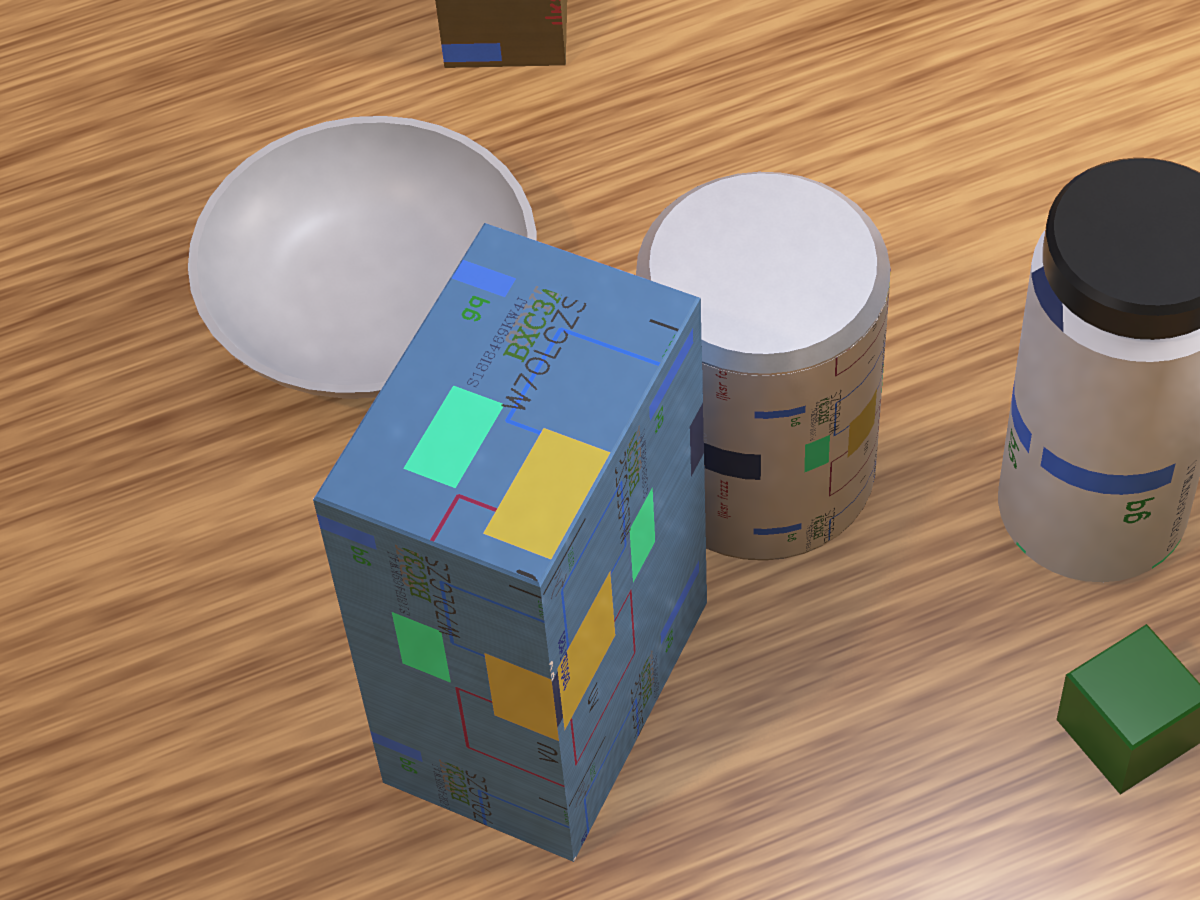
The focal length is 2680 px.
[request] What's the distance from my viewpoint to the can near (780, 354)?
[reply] 0.758 m
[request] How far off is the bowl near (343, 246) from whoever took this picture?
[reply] 0.921 m
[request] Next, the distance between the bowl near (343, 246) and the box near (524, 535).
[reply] 0.278 m
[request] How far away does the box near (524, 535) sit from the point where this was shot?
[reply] 0.668 m
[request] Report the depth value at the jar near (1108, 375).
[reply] 0.742 m
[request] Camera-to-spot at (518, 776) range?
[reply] 0.760 m
